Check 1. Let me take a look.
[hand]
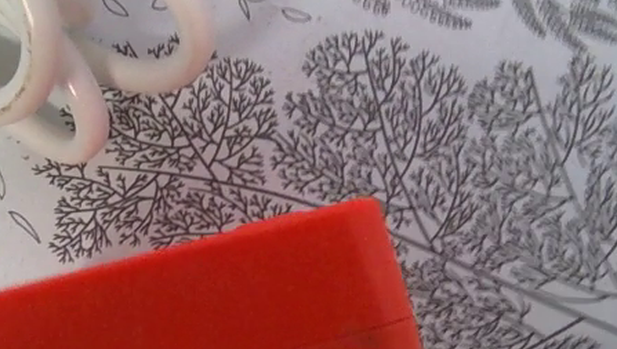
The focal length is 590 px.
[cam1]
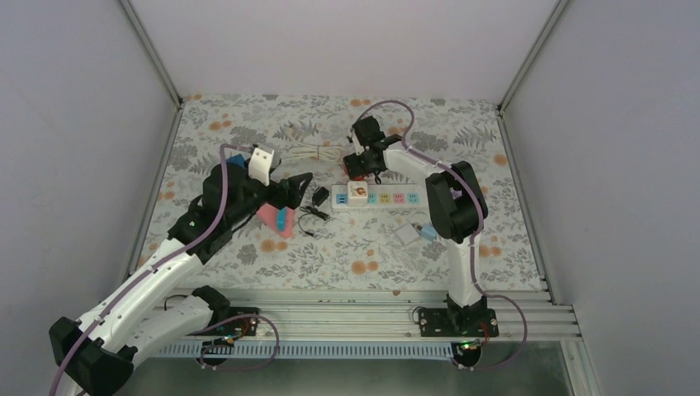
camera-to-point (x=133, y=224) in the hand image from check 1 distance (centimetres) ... 13
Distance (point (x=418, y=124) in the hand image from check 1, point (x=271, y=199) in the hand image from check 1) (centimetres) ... 4
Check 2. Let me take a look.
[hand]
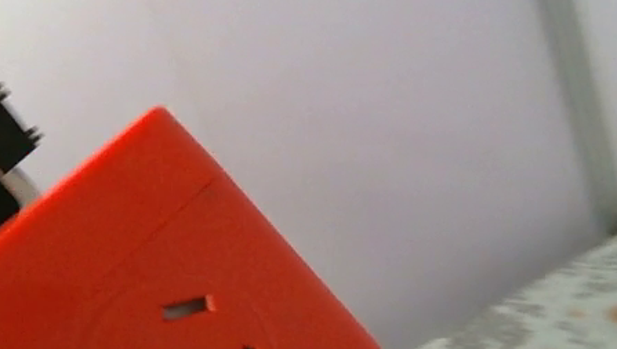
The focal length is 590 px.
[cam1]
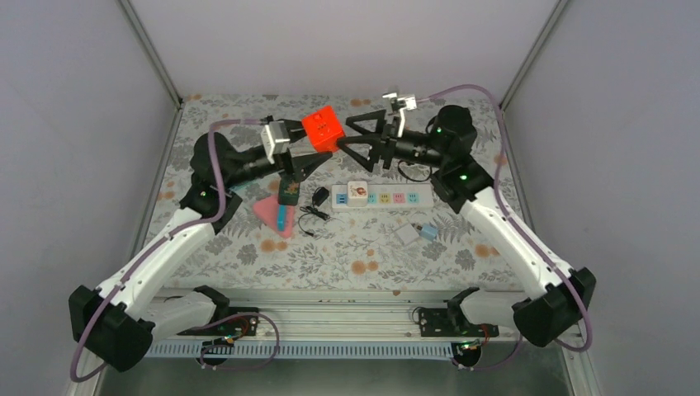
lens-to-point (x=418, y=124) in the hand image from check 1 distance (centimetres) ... 14
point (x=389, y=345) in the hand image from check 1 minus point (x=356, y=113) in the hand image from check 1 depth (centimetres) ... -6
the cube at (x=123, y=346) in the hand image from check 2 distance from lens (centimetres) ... 8
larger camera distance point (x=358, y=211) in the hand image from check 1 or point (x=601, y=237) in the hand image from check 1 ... point (x=601, y=237) in the hand image from check 1
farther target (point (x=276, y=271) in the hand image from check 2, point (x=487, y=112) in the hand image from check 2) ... point (x=487, y=112) in the hand image from check 2
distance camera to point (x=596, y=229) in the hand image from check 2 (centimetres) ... 88
